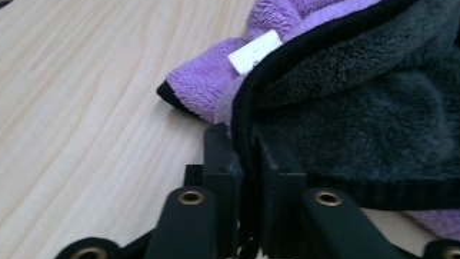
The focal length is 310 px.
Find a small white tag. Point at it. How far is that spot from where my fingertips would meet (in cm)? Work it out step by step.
Where the fingertips would meet: at (239, 148), depth ≈ 11.4 cm
Small white tag: at (255, 52), depth ≈ 16.0 cm
Forward = object depth − fingertip depth = 16.0 − 11.4 = 4.6 cm
Right of the fingertips ≈ 1.2 cm
Down from the fingertips ≈ -4.6 cm
Distance = √(forward² + right² + down²) = √(4.6² + 1.2² + (-4.6)²) = 6.6 cm
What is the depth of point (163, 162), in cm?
15.9
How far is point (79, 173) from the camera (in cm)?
15.9
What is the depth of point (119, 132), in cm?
17.2
